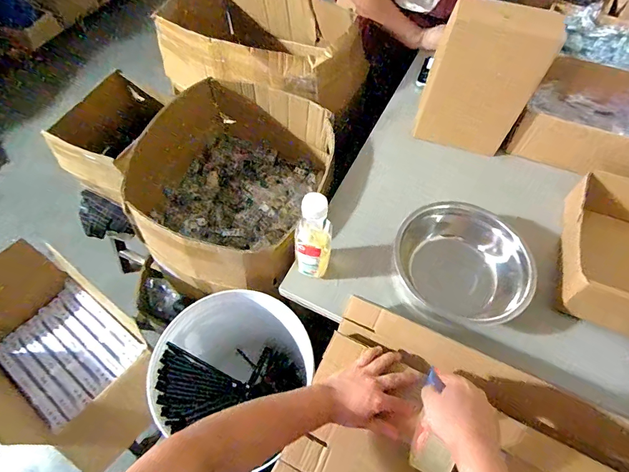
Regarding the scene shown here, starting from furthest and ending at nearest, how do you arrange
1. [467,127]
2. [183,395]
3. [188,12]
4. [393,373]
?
1. [188,12]
2. [467,127]
3. [183,395]
4. [393,373]

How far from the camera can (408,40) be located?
3.691 ft

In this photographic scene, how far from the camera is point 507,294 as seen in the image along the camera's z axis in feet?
2.230

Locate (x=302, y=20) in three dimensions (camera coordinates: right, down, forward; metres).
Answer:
(-0.040, -0.742, 1.274)

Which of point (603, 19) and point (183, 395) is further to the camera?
point (603, 19)

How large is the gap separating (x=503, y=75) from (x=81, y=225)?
1.290 metres

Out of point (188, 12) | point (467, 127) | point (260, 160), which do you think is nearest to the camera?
point (467, 127)

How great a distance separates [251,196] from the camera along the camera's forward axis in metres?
1.050

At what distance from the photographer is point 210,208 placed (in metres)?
0.990

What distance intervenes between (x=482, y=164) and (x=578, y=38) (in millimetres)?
557

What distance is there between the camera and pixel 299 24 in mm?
1285

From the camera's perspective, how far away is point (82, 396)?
2.771 feet

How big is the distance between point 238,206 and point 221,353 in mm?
394

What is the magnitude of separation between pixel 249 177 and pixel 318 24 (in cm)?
58.8

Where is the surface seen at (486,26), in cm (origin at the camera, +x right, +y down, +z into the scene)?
(34.6, -42.2, 74.4)

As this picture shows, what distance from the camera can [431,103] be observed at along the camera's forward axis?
856mm

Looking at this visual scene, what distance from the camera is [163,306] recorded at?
1126 mm

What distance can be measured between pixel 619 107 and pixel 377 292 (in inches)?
30.96

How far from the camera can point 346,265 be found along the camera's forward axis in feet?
2.359

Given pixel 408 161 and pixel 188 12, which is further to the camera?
pixel 188 12

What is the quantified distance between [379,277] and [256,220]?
0.442m

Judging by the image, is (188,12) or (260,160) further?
(188,12)

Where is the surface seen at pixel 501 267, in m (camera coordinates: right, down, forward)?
(0.351, 0.059, 0.693)
